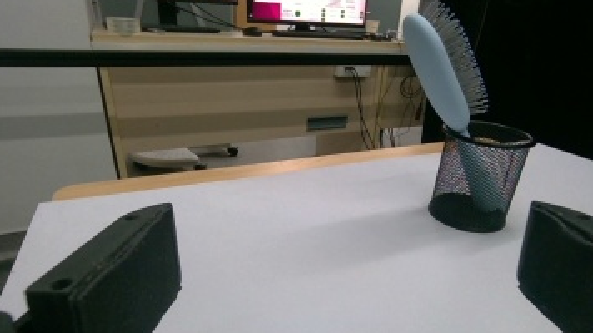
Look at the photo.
The real-world length of the cup seen at x=483, y=157 comes to approximately 123 mm.
Looking through the camera, the cup seen at x=483, y=157 is about 341 mm away.
